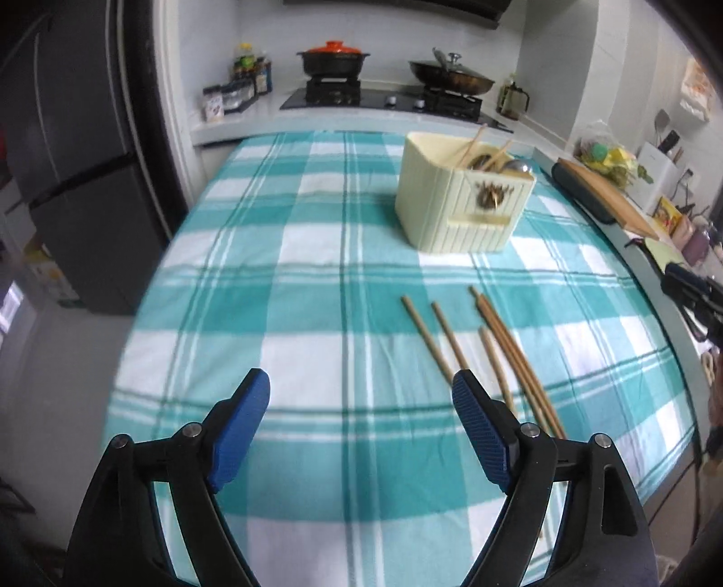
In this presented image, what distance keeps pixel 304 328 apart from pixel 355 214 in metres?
0.21

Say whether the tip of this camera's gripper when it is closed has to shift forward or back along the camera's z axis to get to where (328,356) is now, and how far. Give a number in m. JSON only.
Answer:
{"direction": "forward", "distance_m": 0.125}

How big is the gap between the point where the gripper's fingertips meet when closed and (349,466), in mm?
116

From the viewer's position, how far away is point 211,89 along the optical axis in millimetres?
525

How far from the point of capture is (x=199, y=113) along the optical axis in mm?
579

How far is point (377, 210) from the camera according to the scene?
412mm

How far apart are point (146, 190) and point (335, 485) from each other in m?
0.89

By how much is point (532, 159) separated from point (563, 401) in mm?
783

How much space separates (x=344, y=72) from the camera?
2.248 feet

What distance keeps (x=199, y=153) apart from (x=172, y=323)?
24.79 inches

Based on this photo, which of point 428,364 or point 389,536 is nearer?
point 389,536

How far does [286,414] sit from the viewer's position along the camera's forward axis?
0.22 meters

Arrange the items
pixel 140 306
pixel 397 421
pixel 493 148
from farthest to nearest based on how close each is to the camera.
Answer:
pixel 493 148 > pixel 140 306 > pixel 397 421

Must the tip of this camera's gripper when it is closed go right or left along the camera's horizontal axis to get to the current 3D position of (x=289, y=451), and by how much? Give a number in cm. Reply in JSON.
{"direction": "left", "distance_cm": 5.6}

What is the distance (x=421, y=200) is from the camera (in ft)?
1.01

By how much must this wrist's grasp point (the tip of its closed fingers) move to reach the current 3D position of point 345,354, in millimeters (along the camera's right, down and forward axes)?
(-12, 17, 127)

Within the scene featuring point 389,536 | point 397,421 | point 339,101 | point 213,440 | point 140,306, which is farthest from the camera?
point 339,101

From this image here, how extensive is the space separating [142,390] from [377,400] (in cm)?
23.6

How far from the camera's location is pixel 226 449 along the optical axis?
69 millimetres

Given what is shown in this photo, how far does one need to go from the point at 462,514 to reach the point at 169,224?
97.4cm

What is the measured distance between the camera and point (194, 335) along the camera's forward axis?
0.837 feet

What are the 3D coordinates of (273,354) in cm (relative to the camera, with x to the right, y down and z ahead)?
(-8.1, 5.2, 25.2)

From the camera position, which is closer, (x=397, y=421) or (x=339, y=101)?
(x=397, y=421)

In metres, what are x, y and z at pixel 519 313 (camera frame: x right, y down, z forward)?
(0.198, 0.018, 0.303)

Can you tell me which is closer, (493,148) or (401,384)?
(401,384)

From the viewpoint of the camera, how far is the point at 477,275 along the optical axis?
0.34 meters

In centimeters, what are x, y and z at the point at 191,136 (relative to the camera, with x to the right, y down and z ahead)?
(-46.2, -44.9, 56.9)
